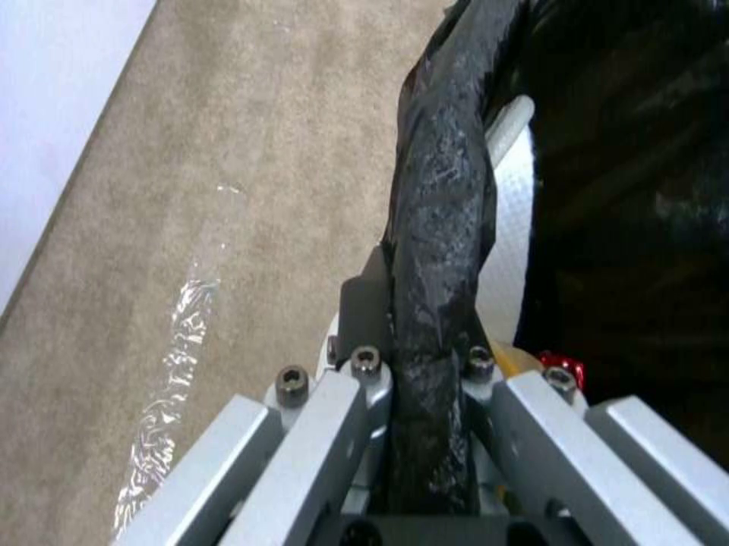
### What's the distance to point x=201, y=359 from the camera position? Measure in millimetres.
496 mm

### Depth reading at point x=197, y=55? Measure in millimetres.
679 mm

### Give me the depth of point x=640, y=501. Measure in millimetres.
60 mm

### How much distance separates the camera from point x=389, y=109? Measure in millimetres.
733 mm

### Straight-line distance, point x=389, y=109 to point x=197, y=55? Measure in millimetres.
366 mm

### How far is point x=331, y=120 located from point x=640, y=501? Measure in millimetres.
685 mm

